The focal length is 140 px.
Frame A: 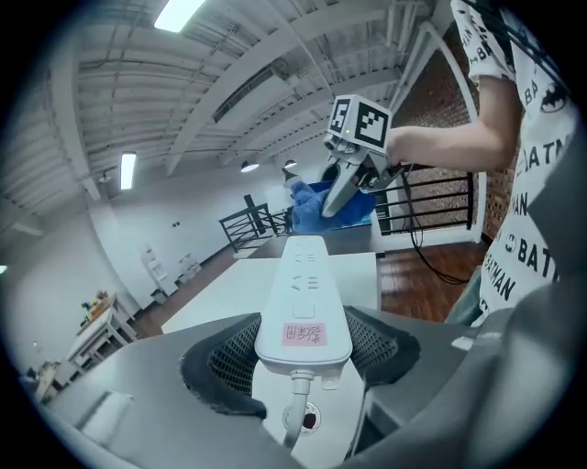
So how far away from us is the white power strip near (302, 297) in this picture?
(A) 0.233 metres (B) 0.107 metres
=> B
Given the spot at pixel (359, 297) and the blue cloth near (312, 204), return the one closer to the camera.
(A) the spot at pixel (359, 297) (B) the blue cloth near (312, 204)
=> B
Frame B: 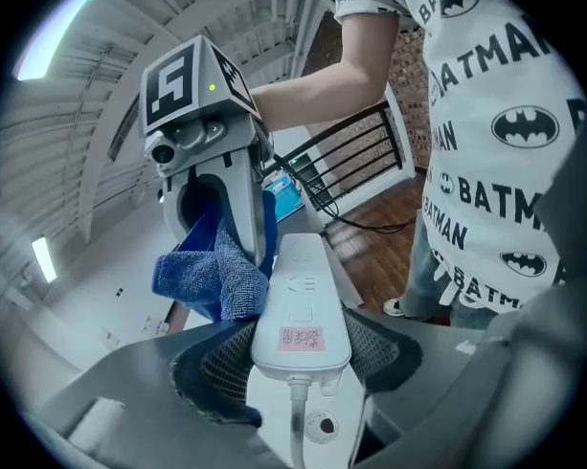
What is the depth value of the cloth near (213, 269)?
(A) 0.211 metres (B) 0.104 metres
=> B
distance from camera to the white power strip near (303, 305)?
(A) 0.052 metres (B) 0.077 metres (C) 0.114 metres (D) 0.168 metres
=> B
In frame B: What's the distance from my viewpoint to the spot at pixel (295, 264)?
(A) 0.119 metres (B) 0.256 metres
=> A
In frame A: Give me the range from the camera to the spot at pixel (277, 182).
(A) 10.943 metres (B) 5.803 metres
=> B
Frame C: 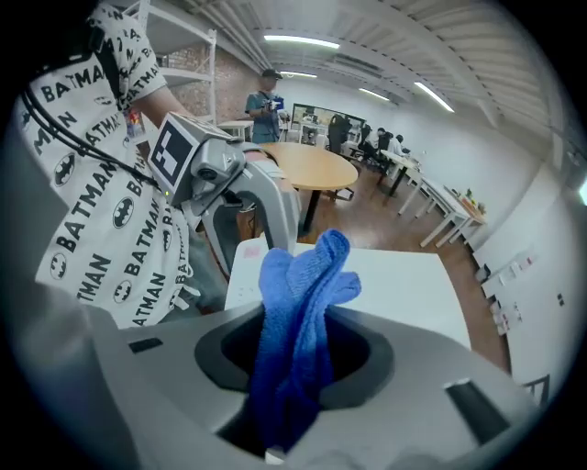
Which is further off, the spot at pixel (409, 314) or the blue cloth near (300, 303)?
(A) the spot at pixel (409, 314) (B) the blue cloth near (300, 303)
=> A
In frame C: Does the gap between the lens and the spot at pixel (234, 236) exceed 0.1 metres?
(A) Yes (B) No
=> A
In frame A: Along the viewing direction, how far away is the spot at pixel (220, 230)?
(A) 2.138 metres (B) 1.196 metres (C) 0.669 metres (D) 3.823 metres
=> D
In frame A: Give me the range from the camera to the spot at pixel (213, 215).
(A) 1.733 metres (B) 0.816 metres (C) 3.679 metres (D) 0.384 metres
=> C
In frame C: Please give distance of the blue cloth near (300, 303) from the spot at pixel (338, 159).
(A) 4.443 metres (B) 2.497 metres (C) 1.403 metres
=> C
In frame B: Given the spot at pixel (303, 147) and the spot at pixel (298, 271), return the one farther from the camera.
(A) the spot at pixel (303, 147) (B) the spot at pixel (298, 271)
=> A
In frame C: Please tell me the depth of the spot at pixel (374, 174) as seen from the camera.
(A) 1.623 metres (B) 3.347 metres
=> B
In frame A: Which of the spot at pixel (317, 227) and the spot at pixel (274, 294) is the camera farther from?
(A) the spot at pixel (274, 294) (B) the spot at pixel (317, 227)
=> B
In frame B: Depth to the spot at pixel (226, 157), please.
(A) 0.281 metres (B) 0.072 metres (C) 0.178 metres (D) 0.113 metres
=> D
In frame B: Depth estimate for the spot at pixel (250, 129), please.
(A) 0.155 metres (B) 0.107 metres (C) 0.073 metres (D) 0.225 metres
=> B
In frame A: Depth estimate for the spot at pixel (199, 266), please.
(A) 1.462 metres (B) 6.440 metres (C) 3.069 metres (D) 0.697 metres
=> C
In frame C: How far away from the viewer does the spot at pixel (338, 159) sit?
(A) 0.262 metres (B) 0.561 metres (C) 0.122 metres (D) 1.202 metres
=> D
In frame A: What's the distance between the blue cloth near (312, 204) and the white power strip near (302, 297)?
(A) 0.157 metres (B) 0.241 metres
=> A
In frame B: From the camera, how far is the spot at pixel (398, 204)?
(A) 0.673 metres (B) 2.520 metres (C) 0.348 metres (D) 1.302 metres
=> D
